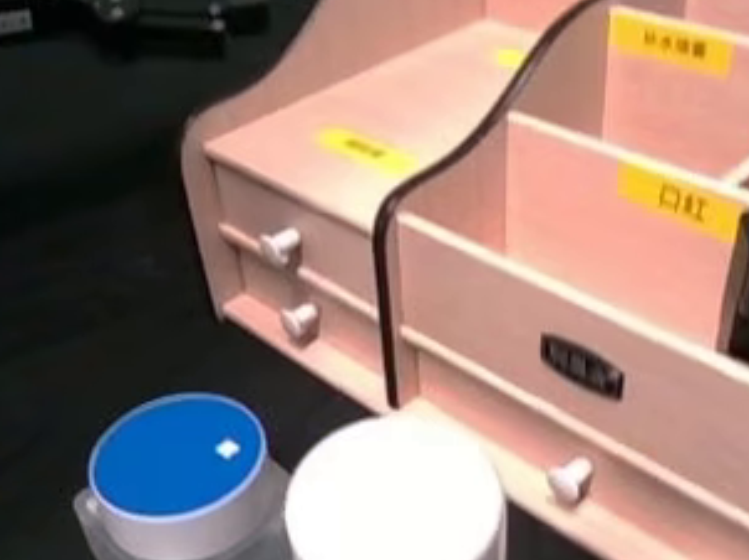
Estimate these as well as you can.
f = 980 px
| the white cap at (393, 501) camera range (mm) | 156 |
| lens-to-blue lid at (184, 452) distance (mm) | 298 |
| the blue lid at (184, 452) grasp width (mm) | 54 |
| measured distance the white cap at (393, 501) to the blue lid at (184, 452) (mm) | 154 |
